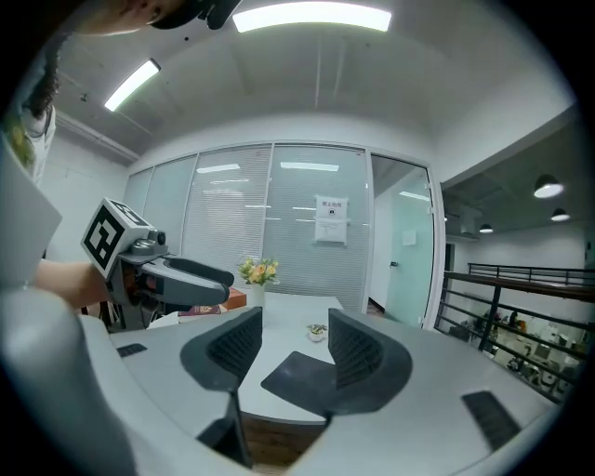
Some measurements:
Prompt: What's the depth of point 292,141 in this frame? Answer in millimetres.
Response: 1426 mm

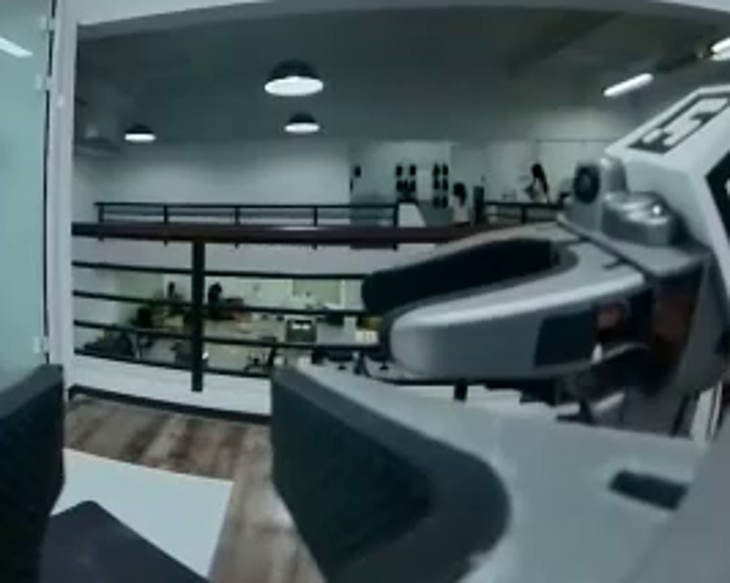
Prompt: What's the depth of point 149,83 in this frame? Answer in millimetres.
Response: 4052 mm

